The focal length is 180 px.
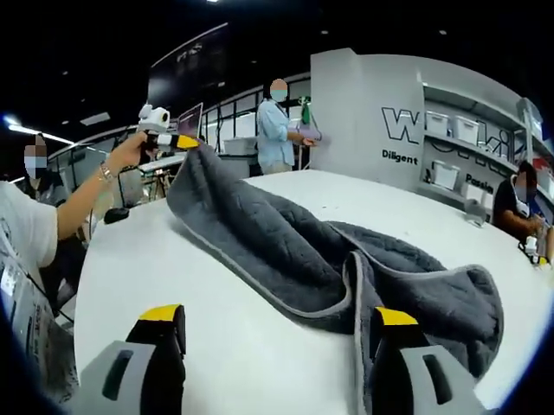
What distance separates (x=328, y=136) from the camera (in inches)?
94.44

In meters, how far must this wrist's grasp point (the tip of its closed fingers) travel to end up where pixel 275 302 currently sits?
0.08

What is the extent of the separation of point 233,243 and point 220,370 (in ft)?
0.62

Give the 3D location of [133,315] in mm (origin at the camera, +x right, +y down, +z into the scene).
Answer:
(-177, 114, 149)

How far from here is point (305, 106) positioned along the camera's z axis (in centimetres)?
210.3

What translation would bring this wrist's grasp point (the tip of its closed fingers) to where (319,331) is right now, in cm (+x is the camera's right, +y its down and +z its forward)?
(3.1, 5.6, 3.2)

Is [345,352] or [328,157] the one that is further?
[328,157]

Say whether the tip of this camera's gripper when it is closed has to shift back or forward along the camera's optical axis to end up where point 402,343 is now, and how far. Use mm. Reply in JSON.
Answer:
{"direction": "back", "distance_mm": 74}

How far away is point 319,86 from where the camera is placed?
2150 mm

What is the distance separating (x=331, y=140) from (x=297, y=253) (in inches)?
103.06

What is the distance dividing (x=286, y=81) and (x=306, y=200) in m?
3.91

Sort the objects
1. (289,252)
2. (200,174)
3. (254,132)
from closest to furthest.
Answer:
(289,252)
(200,174)
(254,132)

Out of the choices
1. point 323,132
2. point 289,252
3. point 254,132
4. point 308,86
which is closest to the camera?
point 289,252

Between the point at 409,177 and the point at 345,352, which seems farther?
the point at 409,177

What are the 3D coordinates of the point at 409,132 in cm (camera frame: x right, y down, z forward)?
(171.8, -118.5, 171.6)

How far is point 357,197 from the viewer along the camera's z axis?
23.48 inches

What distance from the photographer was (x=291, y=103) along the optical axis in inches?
128.11

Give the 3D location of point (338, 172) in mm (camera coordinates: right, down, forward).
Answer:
(889, -748, 2533)

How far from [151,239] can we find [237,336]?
0.29 meters

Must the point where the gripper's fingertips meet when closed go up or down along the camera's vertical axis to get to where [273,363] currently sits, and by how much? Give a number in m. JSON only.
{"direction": "down", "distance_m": 0.071}

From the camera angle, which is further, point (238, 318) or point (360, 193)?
point (360, 193)

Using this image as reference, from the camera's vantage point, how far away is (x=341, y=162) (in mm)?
2445

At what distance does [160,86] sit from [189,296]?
1078 mm

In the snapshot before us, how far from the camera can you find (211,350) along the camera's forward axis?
0.440 ft

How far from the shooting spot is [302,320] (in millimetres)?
174

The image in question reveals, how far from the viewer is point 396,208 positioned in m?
0.51

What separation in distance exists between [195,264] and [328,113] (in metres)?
2.76
